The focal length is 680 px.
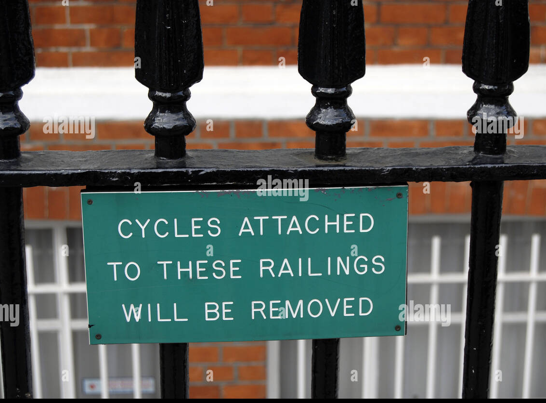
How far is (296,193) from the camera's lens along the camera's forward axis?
3.60 ft

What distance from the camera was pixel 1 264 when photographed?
115 cm

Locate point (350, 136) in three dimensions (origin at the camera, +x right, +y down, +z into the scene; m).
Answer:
(0.33, -0.28, 2.88)

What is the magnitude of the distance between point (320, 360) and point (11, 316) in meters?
0.54

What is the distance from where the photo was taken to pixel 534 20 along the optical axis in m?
2.83

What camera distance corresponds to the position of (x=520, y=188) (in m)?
2.90

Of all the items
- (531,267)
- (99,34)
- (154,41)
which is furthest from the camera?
(531,267)

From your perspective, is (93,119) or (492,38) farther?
(93,119)

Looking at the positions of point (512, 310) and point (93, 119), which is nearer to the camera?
point (93, 119)

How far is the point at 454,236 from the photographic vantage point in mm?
3386

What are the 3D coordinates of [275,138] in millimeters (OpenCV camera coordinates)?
(11, -267, 2865)

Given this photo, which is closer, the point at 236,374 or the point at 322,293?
the point at 322,293

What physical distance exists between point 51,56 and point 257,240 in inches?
79.9

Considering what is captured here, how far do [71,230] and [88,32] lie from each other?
101 cm

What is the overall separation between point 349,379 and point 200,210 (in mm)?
2671

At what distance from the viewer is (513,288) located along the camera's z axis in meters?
3.49

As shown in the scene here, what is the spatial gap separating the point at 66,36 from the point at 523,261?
244 centimetres

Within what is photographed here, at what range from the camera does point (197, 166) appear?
1.10 meters

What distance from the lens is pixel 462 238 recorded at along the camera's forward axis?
11.1ft

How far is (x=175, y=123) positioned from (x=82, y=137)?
188 cm

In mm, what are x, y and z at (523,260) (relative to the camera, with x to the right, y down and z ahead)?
(1280, 301, 3443)

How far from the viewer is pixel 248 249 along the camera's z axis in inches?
44.3

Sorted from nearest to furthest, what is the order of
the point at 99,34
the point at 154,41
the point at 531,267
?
the point at 154,41
the point at 99,34
the point at 531,267
